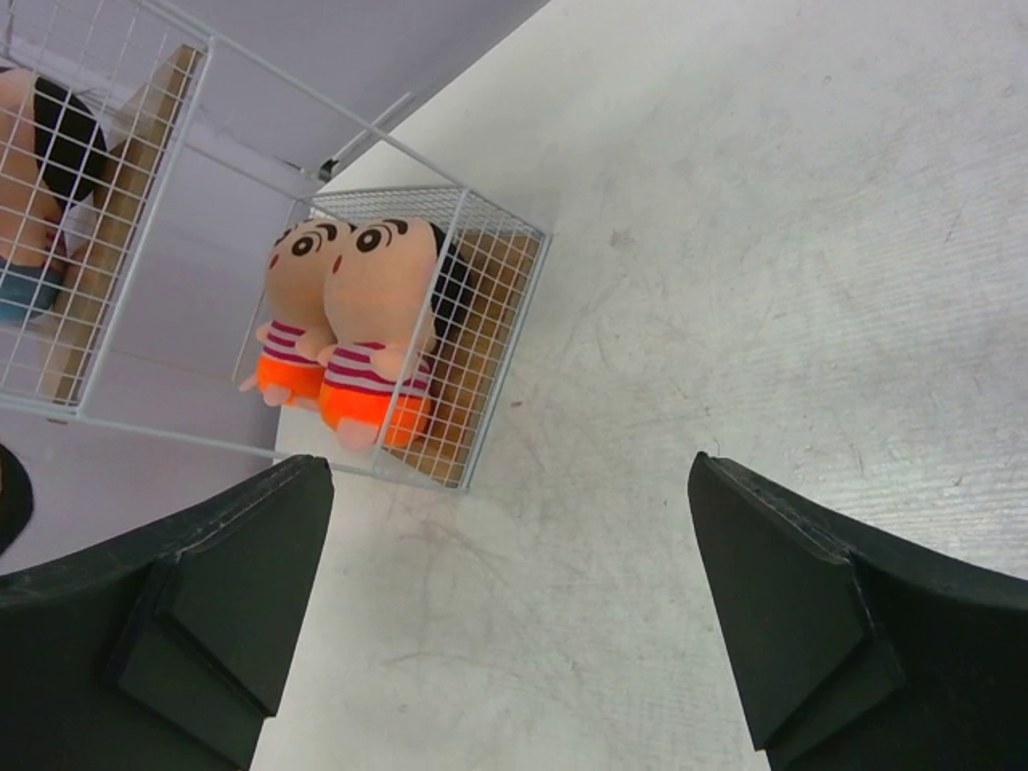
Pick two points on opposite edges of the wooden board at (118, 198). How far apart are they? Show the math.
Physical size ≈ 16.7 cm
Opposite edges: (49, 395), (168, 60)
Size in pixels = √((168 - 49)² + (395 - 60)²) = 356 px
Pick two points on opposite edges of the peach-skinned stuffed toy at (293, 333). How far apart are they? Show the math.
Physical size ≈ 16.8 cm
Opposite edges: (278, 405), (319, 219)
Size in pixels = √((319 - 278)² + (405 - 219)²) = 190 px
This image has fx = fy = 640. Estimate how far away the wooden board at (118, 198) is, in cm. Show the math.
Distance from the camera = focal length · physical size / size in pixels = 640 · 16.7 / 356 = 30.0 cm
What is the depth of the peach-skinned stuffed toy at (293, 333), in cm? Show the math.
Distance from the camera = focal length · physical size / size in pixels = 640 · 16.8 / 190 = 56.6 cm
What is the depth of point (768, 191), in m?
0.336
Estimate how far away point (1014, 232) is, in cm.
25.0
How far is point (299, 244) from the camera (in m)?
0.543
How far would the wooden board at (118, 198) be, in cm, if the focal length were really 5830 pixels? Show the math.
Distance from the camera = focal length · physical size / size in pixels = 5830 · 16.7 / 356 = 273.5 cm
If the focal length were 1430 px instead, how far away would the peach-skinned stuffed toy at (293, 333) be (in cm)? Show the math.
Distance from the camera = focal length · physical size / size in pixels = 1430 · 16.8 / 190 = 126.4 cm
